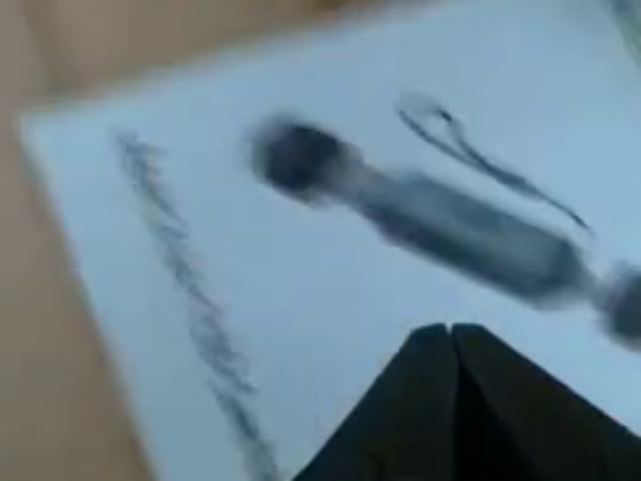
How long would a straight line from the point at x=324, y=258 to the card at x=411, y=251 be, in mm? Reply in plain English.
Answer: Straight-line distance, the point at x=324, y=258 to the card at x=411, y=251: 16mm.
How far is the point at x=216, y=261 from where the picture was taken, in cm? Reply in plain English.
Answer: The depth of the point at x=216, y=261 is 13.6cm.
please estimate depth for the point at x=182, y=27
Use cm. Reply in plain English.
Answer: The point at x=182, y=27 lies at roughly 14.1cm from the camera.
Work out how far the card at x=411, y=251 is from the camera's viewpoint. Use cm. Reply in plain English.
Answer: The distance between the lens and the card at x=411, y=251 is 14.6cm.
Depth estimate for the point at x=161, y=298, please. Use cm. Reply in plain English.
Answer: The distance between the lens and the point at x=161, y=298 is 13.3cm.
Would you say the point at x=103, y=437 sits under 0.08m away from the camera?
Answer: nope
